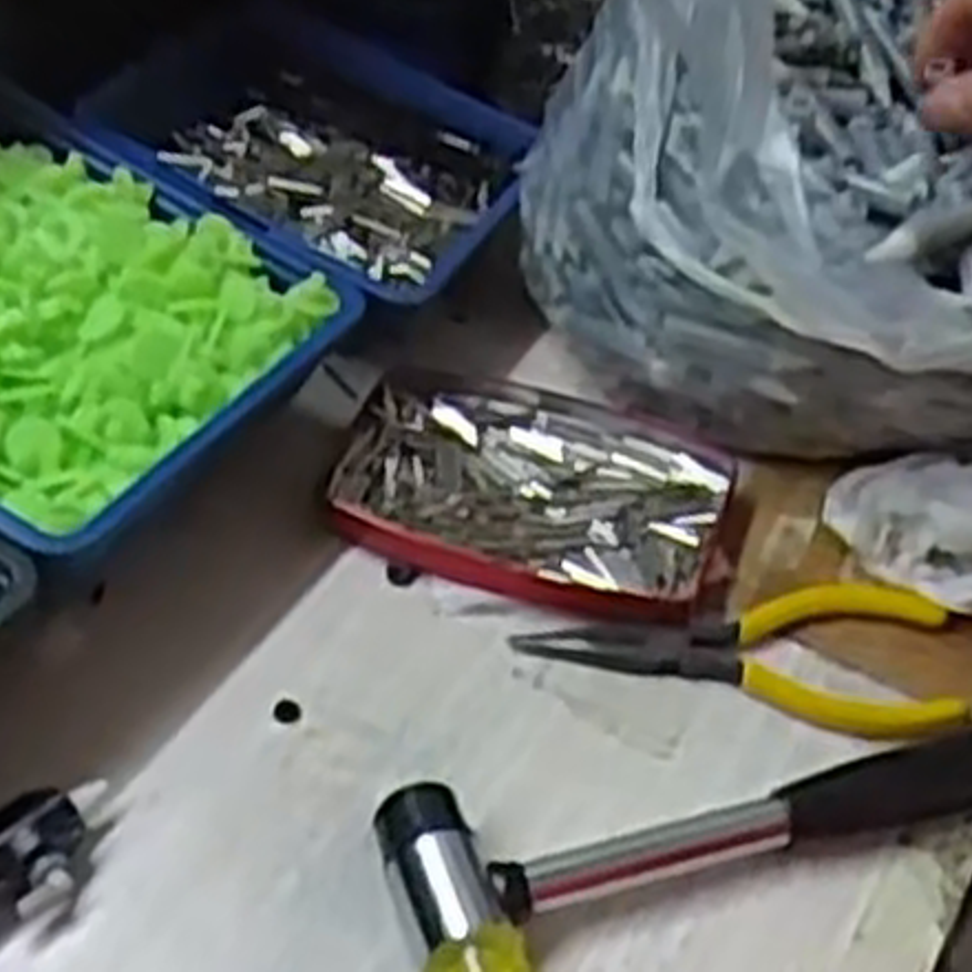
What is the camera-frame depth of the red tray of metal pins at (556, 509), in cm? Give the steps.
Edges: (342, 449), (718, 553)
Actual size across the view ≈ 12.4 cm
Size in the image = √((718 − 342)² + (553 − 449)²) = 390 px
Focal length ≈ 1670 px
Distance from the camera = focal length × actual size / size in the image = 1670 × 12.4 / 390 = 53.1 cm
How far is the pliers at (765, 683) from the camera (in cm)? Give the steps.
Edges: (521, 634), (953, 729)
Actual size across the view ≈ 13.0 cm
Size in the image = √((953 − 521)² + (729 − 634)²) = 442 px
Distance from the camera = focal length × actual size / size in the image = 1670 × 13.0 / 442 = 49.1 cm
